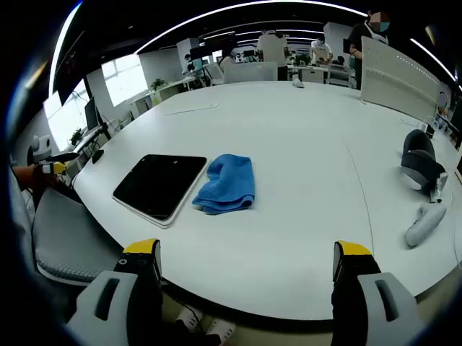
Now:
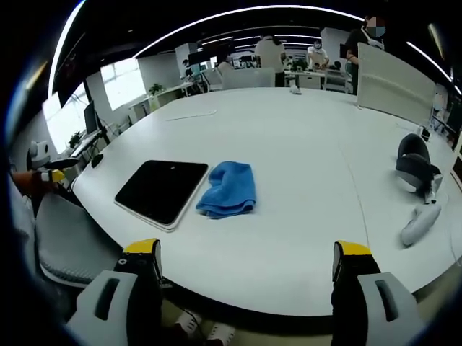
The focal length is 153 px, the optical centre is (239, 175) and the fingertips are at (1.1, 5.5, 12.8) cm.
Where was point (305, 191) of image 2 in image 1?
[307, 186]
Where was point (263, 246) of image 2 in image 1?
[262, 244]
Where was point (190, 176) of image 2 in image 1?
[188, 170]
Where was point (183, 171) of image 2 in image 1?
[181, 165]
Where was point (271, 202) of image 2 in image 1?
[270, 198]
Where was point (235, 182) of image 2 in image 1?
[234, 176]
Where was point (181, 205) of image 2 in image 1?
[178, 200]
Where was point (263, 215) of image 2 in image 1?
[262, 211]
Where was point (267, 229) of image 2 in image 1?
[266, 226]
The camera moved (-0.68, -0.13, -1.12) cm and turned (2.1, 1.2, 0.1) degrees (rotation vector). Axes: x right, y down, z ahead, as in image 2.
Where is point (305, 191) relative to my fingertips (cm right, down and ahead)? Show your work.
In image 1: (307, 186)
Lens distortion: small
Without the rotation = (307, 186) rotated by (-2.1, -1.2, -0.1) degrees = (303, 191)
Disparity in x = 303 - 305 = -2 px, too small to triangulate
Estimated depth ≈ 23.9 cm
Right of the camera ≈ 11.2 cm
Down from the camera ≈ 2.6 cm
From the fingertips = (right, down, depth) - fingertips = (11.2, 2.6, 23.9) - (1.1, 5.5, 12.8) = (10.1, -2.9, 11.1) cm
Between the fingers? no
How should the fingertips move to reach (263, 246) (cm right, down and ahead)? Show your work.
In image 1: (262, 244)
Lens distortion: small
Without the rotation = (262, 244) rotated by (-2.1, -1.2, -0.1) degrees = (259, 251)
Disparity in y = 251 - 246 = 5 px, too small to triangulate
Estimated depth ≈ 18.2 cm
Right of the camera ≈ 3.2 cm
Down from the camera ≈ 9.2 cm
From the fingertips = (right, down, depth) - fingertips = (3.2, 9.2, 18.2) - (1.1, 5.5, 12.8) = (2.1, 3.7, 5.4) cm
Between the fingers? no
